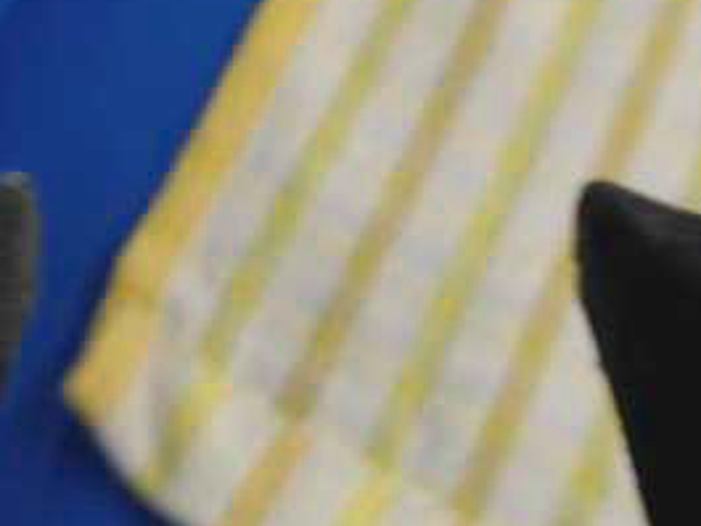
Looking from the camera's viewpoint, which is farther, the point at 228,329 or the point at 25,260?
the point at 228,329

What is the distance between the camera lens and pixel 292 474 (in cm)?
21.9

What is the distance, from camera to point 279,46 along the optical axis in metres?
0.24

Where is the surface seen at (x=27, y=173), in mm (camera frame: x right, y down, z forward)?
(-45, -12, 231)

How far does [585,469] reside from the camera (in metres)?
0.22

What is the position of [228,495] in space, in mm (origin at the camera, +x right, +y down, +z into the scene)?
(-16, 30, 217)

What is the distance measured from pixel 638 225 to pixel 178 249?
0.312ft

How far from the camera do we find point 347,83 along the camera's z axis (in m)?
0.24

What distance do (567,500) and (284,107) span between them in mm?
67

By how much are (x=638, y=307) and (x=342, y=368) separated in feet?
0.28

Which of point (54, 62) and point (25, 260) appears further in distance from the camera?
point (54, 62)

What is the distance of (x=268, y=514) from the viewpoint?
0.22 meters

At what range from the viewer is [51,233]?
0.23m

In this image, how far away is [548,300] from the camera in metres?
0.23

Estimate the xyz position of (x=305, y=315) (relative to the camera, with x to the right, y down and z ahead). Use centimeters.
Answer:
(-0.6, 0.7, 22.6)

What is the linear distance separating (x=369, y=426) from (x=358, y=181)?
3.5cm

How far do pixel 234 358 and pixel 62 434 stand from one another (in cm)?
2.4

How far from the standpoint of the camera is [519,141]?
239 millimetres

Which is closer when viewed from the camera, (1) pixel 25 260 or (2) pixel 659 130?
(1) pixel 25 260

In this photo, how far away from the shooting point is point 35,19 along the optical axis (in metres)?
0.24

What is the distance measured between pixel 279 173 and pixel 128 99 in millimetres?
24
